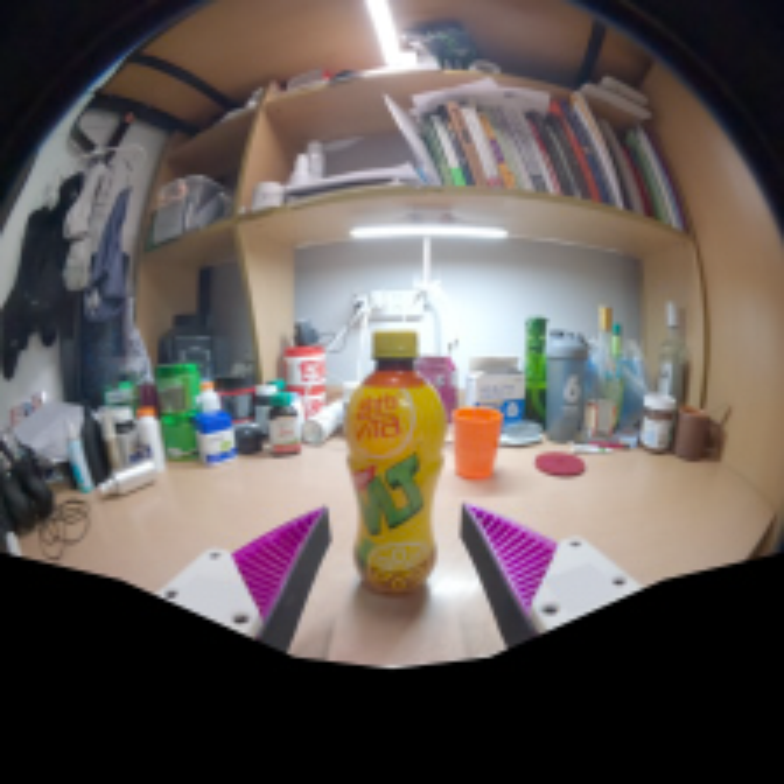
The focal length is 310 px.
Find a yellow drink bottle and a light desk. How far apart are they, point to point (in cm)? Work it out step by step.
Yellow drink bottle: at (397, 467), depth ≈ 18.3 cm
Light desk: at (211, 533), depth ≈ 27.3 cm
Difference across the image ≈ 23.9 cm
Depth difference = 27.3 − 18.3 = 9.0 cm
Distance = √(difference across the image² + depth difference²) = √(23.9² + 9.0²) = 25.5 cm
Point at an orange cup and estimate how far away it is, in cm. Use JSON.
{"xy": [477, 442], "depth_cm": 41.7}
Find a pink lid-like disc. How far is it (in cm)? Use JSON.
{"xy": [558, 463], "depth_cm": 44.5}
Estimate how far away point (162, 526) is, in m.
0.260
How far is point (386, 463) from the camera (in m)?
0.183
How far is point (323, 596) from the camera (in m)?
0.208
